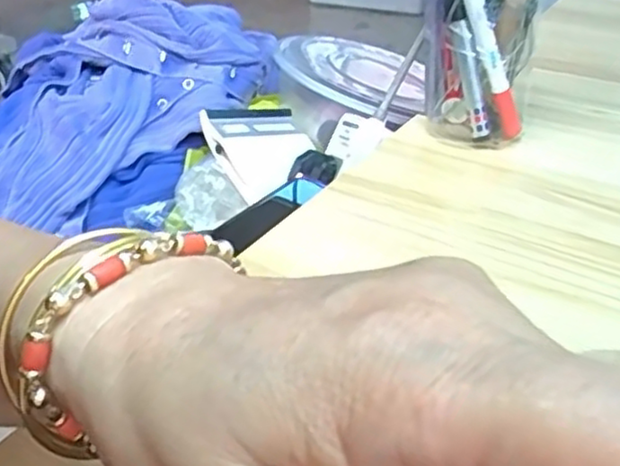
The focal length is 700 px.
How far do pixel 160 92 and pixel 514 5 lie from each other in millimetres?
356

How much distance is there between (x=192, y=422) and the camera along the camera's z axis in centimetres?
11.8

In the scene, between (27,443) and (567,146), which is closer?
(27,443)

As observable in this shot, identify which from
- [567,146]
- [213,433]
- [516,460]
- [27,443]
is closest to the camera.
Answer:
[516,460]

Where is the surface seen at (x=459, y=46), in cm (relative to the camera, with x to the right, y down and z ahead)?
(11.7, -14.6, 54.3)

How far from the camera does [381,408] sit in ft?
0.335

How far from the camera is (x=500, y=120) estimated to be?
1.875 ft

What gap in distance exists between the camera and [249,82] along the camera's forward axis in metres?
0.733

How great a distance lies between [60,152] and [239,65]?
197 mm

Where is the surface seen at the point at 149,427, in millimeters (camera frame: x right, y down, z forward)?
(-28, 34, 126)

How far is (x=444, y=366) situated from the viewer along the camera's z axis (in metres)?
0.101

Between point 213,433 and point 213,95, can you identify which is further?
point 213,95

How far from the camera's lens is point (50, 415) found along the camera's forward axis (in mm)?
173

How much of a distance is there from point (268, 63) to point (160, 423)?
0.672 meters

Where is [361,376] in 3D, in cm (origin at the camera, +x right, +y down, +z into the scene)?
(0.8, 2.1, 10.4)

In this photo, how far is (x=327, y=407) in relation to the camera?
10.7 centimetres

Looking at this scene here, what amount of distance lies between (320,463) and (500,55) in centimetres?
48.4

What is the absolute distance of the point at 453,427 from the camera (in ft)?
0.318

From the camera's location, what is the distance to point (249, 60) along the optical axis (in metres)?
0.736

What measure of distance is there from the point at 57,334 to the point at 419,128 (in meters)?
0.496

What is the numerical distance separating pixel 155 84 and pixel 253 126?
12.1 centimetres

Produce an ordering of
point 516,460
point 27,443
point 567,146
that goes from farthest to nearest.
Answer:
1. point 567,146
2. point 27,443
3. point 516,460

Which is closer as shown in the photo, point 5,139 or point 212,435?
point 212,435
